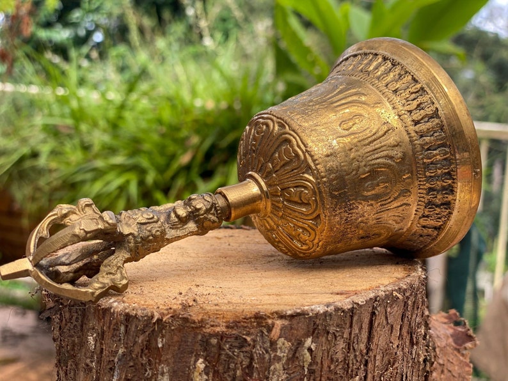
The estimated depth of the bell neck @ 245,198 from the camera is 0.293 m.
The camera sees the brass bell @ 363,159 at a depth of 0.285 m.
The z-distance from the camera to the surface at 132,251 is 0.279 m.
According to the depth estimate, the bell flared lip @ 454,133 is 0.284 m from the camera.
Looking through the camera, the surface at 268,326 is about 0.251 m away.
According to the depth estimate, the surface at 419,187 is 0.290 m from the camera.
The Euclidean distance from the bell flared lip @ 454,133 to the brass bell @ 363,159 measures 0.033 m.
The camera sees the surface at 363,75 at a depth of 0.302 m.
